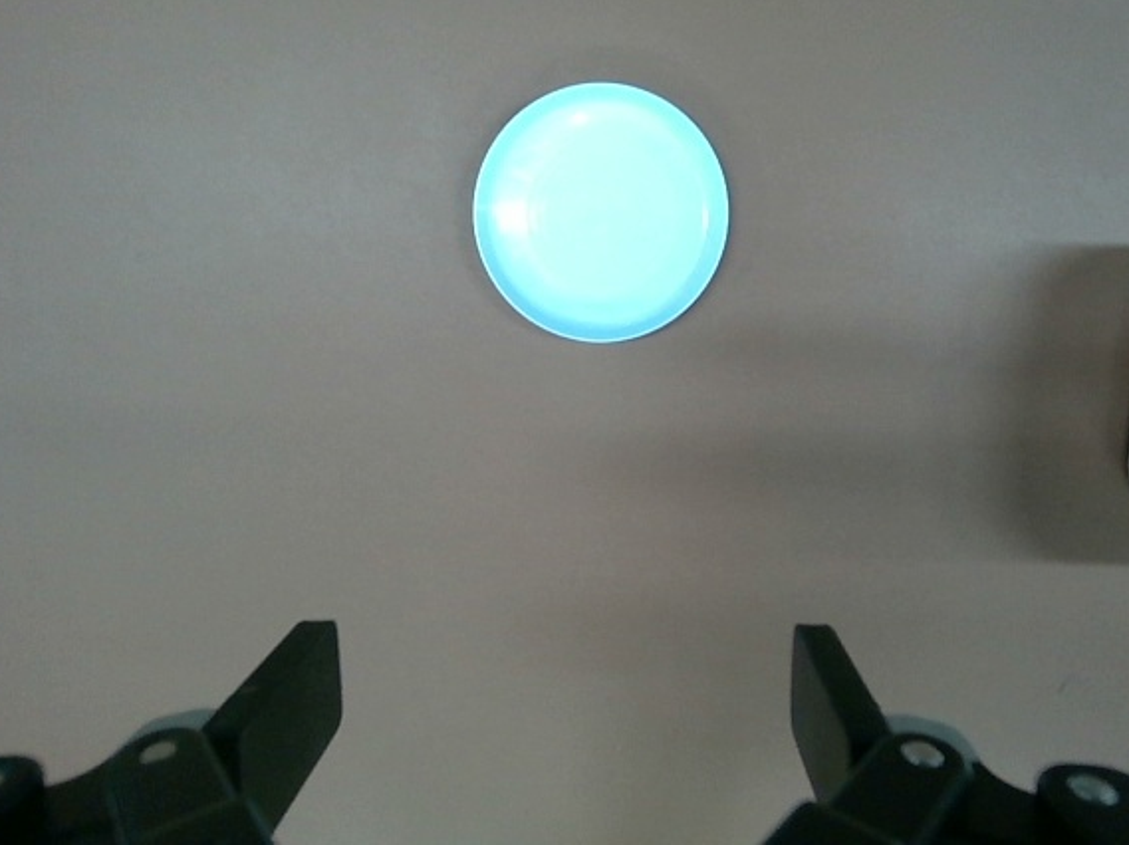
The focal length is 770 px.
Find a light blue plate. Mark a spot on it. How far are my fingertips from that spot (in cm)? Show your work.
Where the fingertips would meet: pixel (565, 668), depth ≈ 16.4 cm
Light blue plate: pixel (602, 211), depth ≈ 57.0 cm
Ahead = object depth - fingertip depth = 57.0 - 16.4 = 40.6 cm
Right of the fingertips ≈ 0.2 cm
Down from the fingertips ≈ -18.5 cm
Total distance = sqrt(ahead^2 + right^2 + down^2) = sqrt(40.6^2 + 0.2^2 + (-18.5)^2) = 44.6 cm
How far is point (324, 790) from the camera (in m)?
0.641
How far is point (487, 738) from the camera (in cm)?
63.7
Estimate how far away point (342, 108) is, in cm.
56.0
